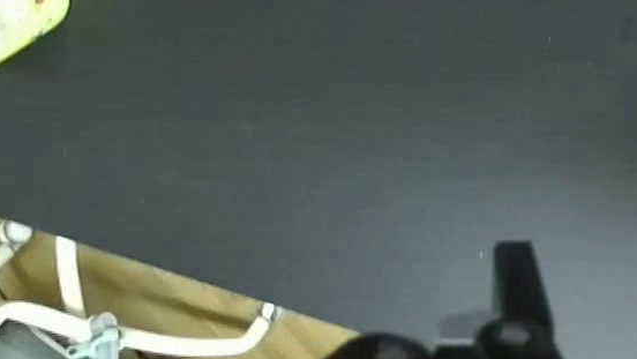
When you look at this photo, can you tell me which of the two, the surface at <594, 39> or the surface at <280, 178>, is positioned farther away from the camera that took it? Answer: The surface at <280, 178>.
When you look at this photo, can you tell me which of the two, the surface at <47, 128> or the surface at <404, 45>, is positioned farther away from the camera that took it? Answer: The surface at <47, 128>.
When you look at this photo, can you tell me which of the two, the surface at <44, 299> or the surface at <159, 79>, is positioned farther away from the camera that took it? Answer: The surface at <44, 299>.
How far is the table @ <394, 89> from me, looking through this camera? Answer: 59.3 centimetres.
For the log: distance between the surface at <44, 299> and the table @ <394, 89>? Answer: 189.0 centimetres.
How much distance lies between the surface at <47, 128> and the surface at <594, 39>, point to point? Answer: 46.6 centimetres.
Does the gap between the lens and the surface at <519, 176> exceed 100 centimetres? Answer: No.
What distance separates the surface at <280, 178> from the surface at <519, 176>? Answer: 19.4 centimetres.
